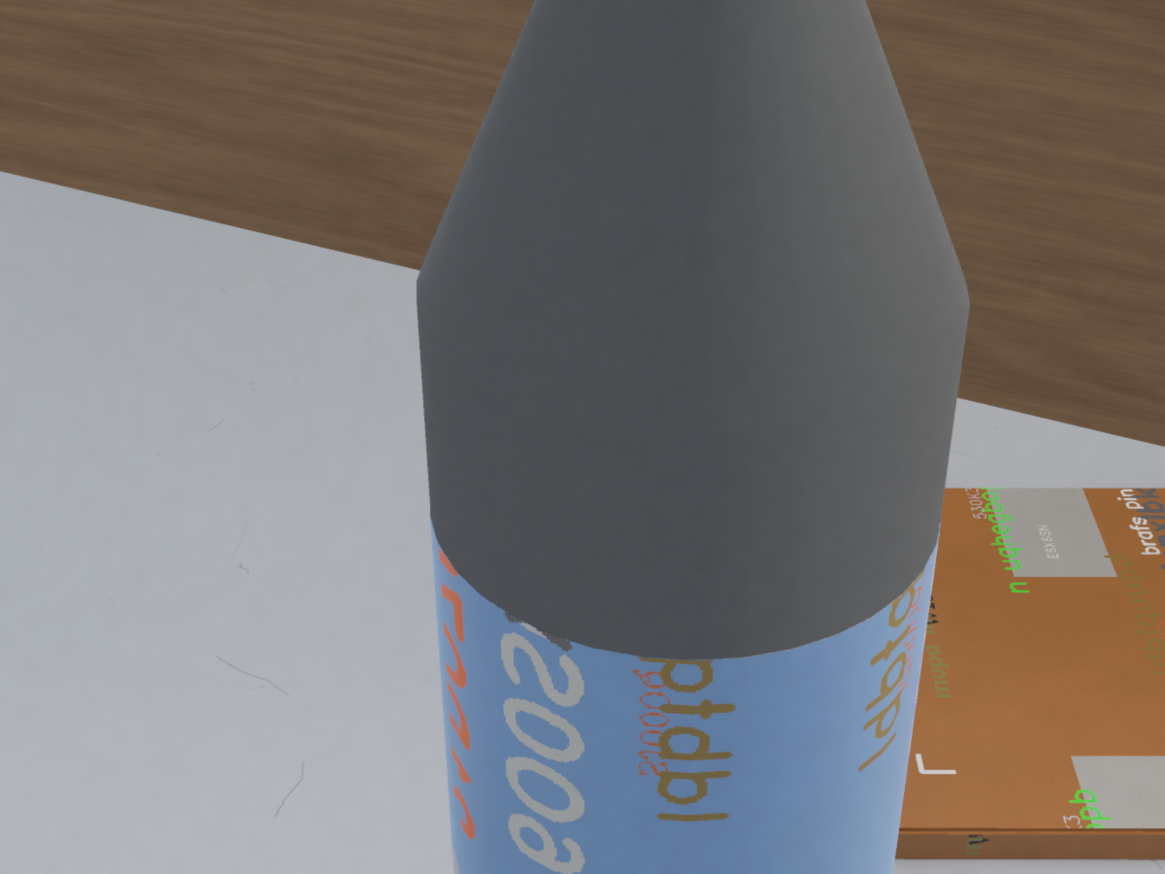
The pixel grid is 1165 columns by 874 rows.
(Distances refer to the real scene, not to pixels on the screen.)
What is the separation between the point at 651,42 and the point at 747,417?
4.6 centimetres

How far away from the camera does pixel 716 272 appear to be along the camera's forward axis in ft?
0.681

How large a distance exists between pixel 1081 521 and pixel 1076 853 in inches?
4.72

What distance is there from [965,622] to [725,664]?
0.237 m

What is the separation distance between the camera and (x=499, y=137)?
221 mm

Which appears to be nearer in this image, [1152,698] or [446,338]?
[446,338]

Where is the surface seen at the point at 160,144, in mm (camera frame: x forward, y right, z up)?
(1075, -259, 180)

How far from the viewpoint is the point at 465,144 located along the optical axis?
0.974 metres

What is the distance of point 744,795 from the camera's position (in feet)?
0.808

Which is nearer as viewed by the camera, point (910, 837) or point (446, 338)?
point (446, 338)

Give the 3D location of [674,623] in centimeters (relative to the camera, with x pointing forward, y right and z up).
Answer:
(22.8, 1.2, -2.4)

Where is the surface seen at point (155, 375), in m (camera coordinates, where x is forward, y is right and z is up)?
(0.574, -0.140, 0.020)

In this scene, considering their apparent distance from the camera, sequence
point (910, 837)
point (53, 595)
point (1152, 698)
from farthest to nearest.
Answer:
point (53, 595) → point (1152, 698) → point (910, 837)

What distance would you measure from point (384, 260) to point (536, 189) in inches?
33.08

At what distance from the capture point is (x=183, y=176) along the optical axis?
3.545 feet

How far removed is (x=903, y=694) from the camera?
25.8 cm

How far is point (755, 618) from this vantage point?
0.749 feet

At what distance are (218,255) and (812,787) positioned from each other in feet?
1.450

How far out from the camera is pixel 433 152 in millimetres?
986

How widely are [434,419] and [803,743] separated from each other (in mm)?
68

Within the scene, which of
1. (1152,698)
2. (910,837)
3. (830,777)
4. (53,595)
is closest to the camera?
(830,777)

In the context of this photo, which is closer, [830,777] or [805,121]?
[805,121]

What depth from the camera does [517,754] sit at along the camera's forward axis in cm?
25.3
